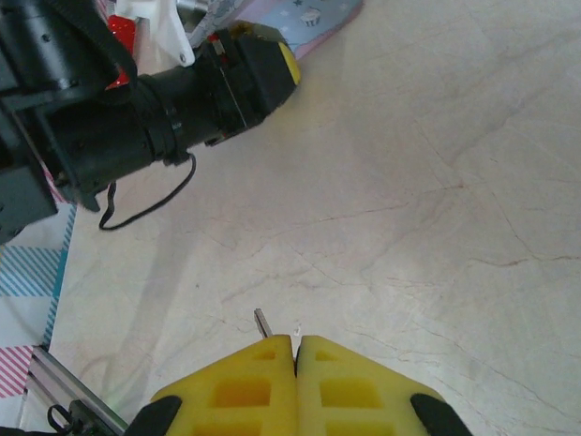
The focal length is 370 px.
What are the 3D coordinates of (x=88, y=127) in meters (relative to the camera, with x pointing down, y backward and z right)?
(-0.053, -0.211, -0.117)

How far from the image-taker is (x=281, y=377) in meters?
0.070

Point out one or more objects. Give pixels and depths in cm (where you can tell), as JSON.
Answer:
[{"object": "pouch", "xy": [317, 14], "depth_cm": 30.3}, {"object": "loose black cable", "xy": [158, 204]}, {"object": "small silvery key", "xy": [262, 322]}]

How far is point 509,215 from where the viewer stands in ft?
0.682

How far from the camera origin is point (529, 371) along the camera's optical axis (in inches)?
7.48

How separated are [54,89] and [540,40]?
269 millimetres

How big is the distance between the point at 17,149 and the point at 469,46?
0.896 ft

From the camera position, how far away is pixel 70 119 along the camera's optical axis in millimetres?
207

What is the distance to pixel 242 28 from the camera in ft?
0.904

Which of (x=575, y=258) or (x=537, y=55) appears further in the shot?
(x=537, y=55)

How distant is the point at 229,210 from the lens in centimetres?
36.7

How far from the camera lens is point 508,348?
0.649ft

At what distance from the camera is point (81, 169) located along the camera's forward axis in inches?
8.33

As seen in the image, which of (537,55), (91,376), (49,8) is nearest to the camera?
(49,8)

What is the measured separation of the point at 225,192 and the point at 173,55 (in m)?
0.146

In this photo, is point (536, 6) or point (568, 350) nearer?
point (568, 350)

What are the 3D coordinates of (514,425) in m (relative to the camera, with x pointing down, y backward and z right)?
(0.108, -0.191, 0.117)

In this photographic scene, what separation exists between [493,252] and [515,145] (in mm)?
63
